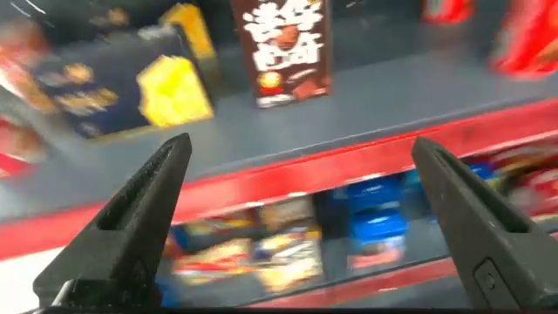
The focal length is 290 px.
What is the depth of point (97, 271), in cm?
6.6
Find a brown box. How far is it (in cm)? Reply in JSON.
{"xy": [283, 48], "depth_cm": 29.2}
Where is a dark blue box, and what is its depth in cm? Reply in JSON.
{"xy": [122, 92], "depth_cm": 30.5}
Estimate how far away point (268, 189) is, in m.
0.285
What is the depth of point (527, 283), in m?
0.066
